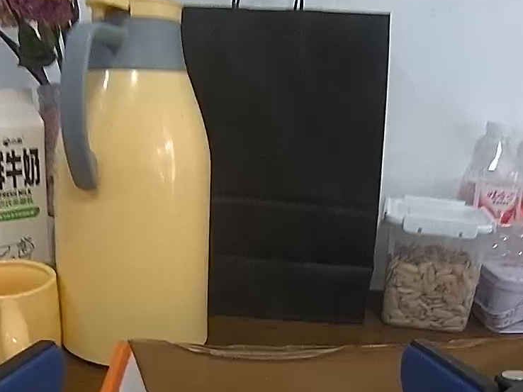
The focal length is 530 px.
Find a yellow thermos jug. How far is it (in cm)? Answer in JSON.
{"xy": [132, 167], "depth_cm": 40.4}
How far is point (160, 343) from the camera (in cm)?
34.2
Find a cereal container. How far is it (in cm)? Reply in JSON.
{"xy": [436, 244], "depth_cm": 51.4}
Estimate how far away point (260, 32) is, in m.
0.52
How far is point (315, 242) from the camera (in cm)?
54.5
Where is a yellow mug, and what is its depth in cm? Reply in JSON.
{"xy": [7, 308], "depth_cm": 37.3}
